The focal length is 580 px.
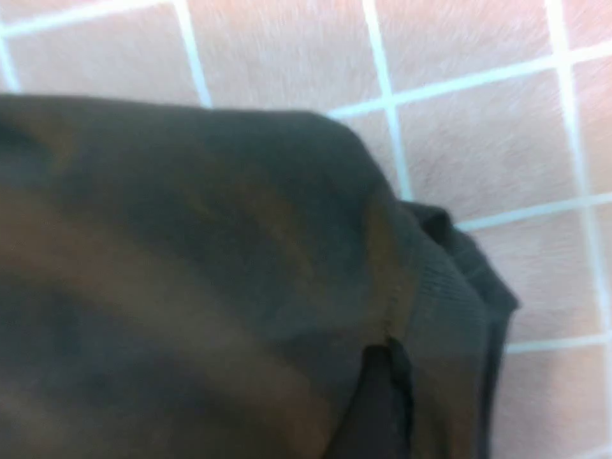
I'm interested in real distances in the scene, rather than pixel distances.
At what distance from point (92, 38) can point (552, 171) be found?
114mm

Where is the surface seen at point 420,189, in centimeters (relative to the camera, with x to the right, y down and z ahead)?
(2.9, -1.0, 14.3)

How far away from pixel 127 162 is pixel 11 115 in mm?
28

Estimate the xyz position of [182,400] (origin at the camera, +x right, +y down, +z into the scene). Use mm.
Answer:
(-31, 44, 150)

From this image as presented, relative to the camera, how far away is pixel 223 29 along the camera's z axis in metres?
0.137

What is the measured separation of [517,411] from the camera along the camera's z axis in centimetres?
15.6

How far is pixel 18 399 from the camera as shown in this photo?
0.151 metres

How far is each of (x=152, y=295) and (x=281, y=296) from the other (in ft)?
0.103

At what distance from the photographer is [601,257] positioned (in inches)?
5.72

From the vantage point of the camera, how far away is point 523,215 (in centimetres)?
14.4

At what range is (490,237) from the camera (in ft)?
0.476

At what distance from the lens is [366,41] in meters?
0.136

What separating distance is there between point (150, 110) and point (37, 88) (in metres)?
0.027

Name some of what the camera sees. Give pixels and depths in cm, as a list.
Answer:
- shirt [173,268]: 14.2 cm

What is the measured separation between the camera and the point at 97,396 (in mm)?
150
